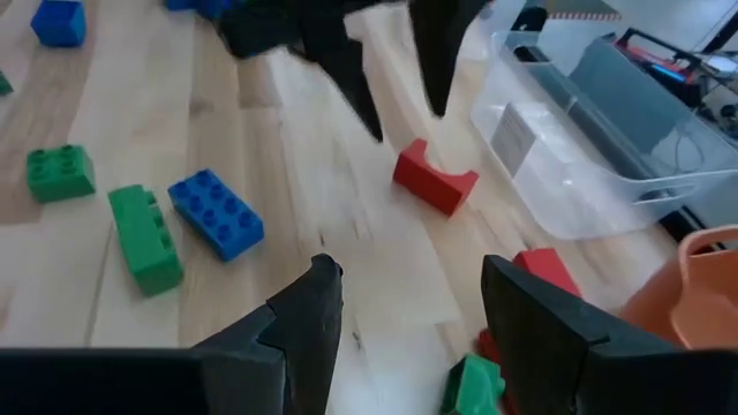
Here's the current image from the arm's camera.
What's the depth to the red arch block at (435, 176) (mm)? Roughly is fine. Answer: 292mm
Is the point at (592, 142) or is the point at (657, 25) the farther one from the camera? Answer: the point at (657, 25)
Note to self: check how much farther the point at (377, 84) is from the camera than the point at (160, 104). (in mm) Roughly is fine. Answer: 75mm
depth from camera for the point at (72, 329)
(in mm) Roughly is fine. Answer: 207mm
